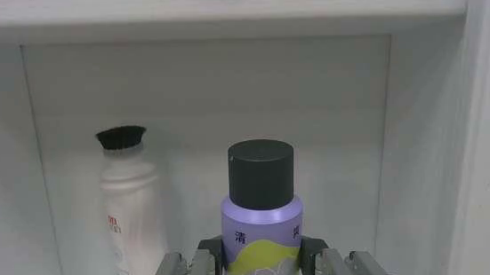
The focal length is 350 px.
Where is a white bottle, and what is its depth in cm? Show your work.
Position in the image: (130, 179)
Endpoints: (109, 229), (162, 220)
Apparent size = √((162 − 109)² + (229 − 220)²) = 54 px
Physical size ≈ 3.4 cm
Depth = focal length × physical size / apparent size = 350 × 3.4 / 54 = 22.0 cm
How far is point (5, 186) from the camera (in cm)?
22.6
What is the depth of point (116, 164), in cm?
21.9
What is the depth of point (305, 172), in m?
0.269
